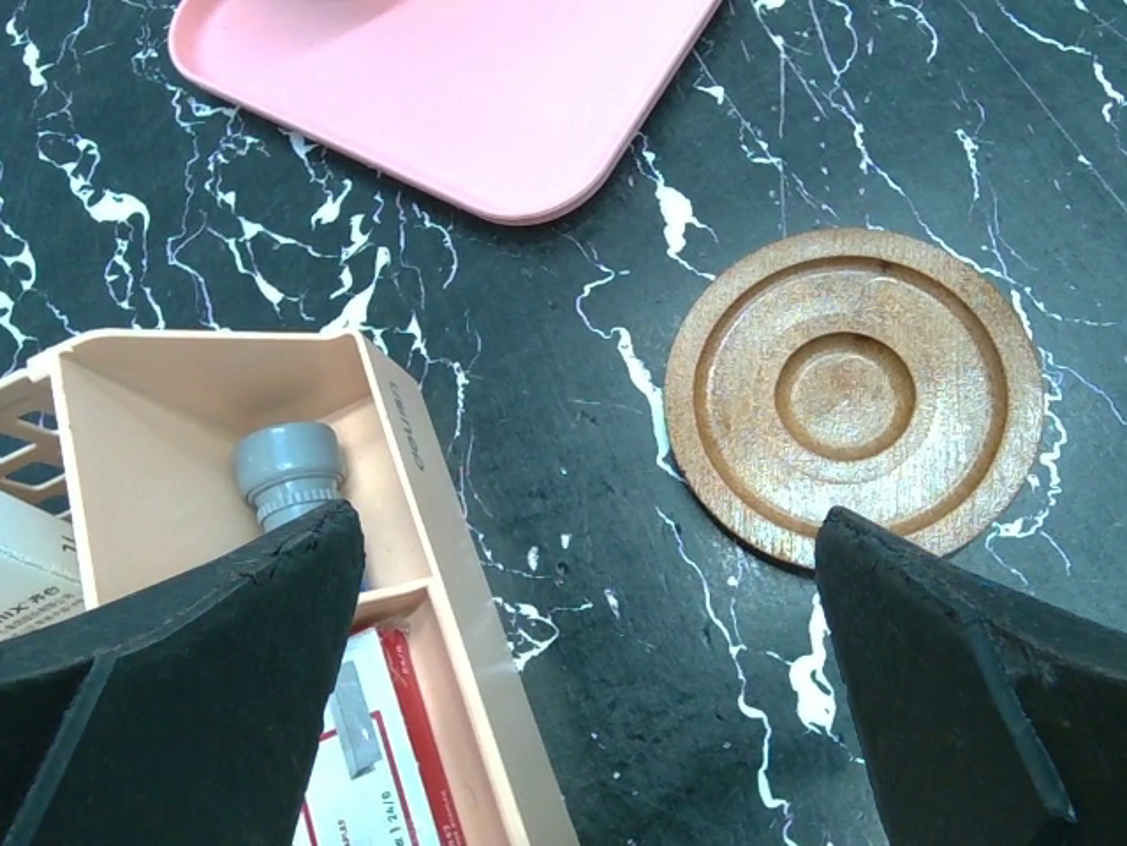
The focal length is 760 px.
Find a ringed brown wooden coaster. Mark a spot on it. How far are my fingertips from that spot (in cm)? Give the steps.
Where the fingertips would meet: pixel (586, 521), depth ≈ 14.9 cm
Ringed brown wooden coaster: pixel (853, 379), depth ≈ 23.3 cm
Forward = object depth - fingertip depth = 23.3 - 14.9 = 8.4 cm
Right of the fingertips ≈ 8.0 cm
Down from the fingertips ≈ -3.3 cm
Distance = √(forward² + right² + down²) = √(8.4² + 8.0² + (-3.3)²) = 12.1 cm
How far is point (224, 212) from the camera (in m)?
0.308
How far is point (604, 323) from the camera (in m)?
0.261
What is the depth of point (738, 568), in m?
0.228
